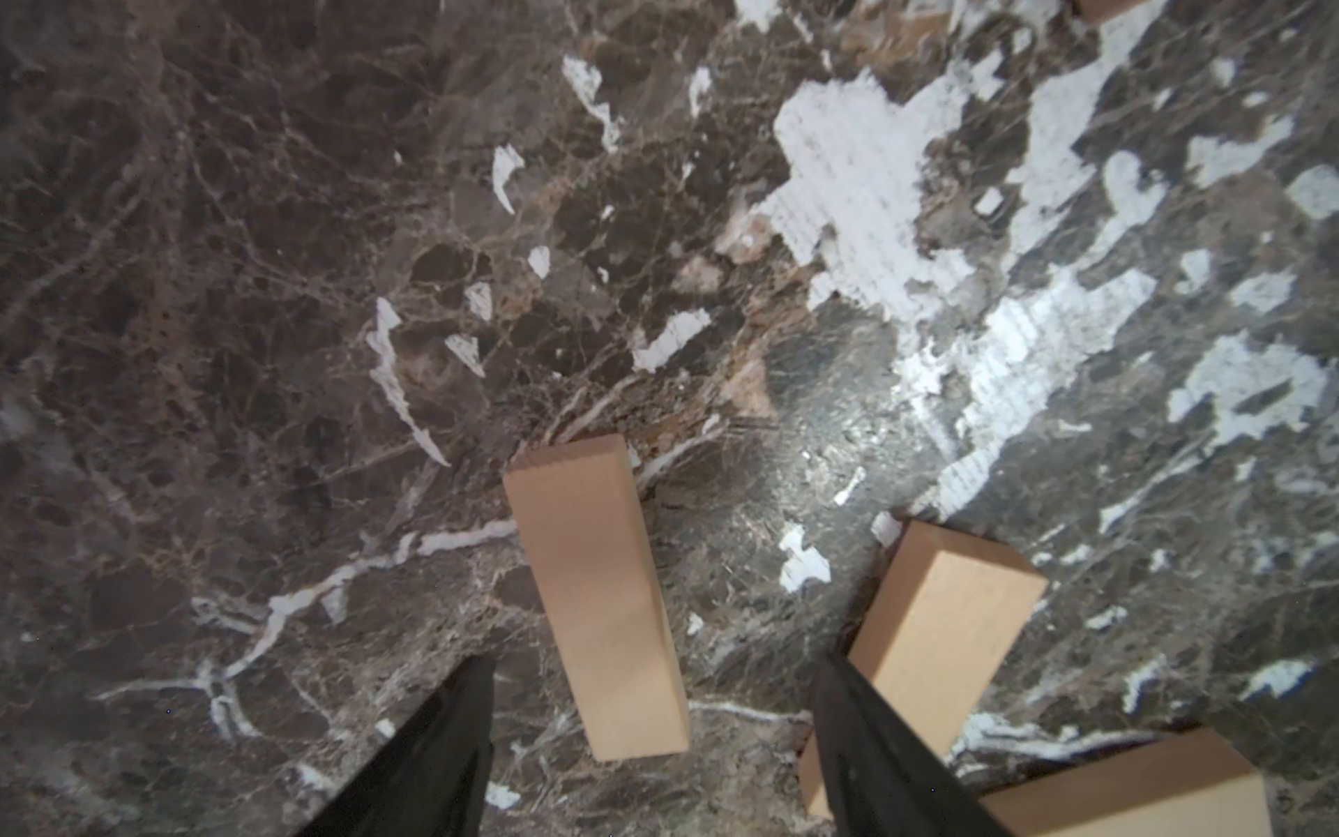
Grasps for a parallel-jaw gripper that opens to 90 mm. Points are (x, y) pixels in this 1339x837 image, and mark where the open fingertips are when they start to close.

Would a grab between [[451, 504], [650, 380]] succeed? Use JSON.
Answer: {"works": false, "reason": "slips"}

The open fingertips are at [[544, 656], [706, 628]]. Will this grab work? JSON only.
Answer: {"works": true}

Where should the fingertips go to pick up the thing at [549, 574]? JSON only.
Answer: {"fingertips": [[524, 611], [701, 582]]}

